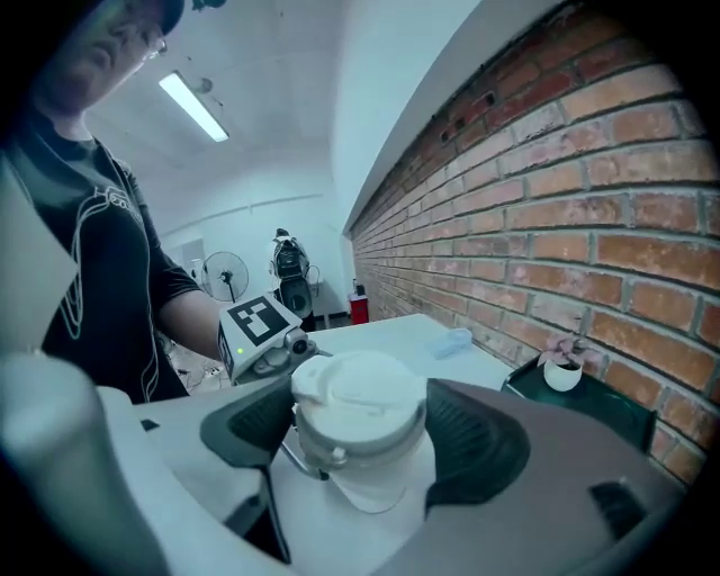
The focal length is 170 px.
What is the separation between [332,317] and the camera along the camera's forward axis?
2.834 metres

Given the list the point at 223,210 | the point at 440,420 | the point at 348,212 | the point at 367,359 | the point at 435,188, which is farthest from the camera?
the point at 223,210

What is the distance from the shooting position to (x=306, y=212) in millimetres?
2419

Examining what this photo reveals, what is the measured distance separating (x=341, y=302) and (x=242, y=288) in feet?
5.229

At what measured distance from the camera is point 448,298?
532 mm

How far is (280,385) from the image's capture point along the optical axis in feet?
0.251

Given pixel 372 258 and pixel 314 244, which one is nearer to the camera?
pixel 372 258

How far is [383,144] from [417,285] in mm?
580

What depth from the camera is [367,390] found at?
8.3 cm

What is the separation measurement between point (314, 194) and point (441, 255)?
2508 mm

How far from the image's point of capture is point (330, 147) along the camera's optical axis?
83.48 inches

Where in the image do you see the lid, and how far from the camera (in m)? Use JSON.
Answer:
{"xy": [358, 399], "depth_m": 0.078}

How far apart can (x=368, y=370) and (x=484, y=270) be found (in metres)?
0.423

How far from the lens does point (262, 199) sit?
7.371ft

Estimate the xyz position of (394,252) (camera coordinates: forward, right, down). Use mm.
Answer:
(960, 197, -223)

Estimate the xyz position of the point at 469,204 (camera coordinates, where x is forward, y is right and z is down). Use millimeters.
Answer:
(373, 287, -228)

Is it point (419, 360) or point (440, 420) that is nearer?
point (440, 420)

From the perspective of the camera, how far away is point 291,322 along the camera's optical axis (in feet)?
0.612
